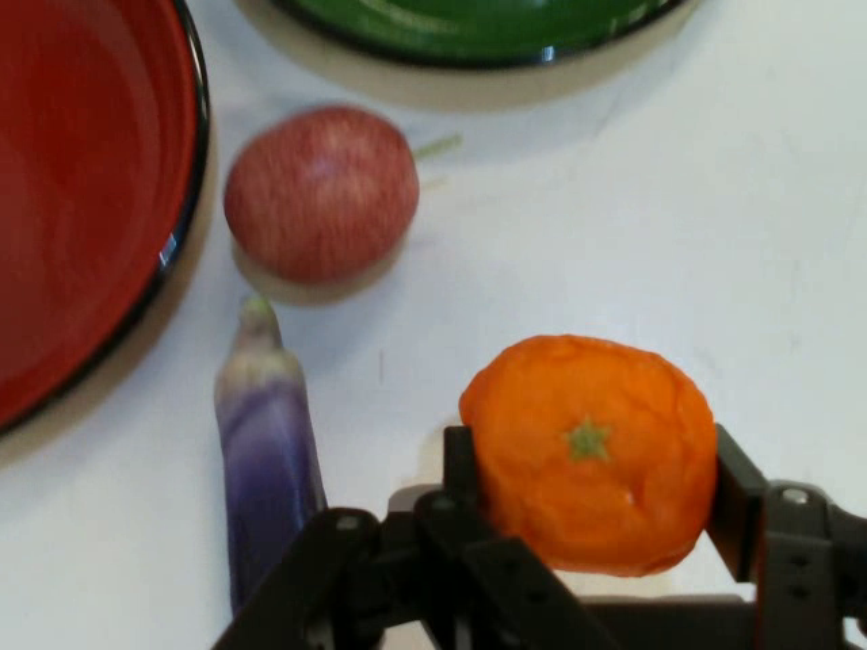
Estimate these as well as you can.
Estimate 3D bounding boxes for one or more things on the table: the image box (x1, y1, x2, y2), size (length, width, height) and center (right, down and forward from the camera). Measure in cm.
- red apple: [224, 106, 420, 284], [6.3, 5.0, 5.4], [-3.5, -4.0, 28.5] cm

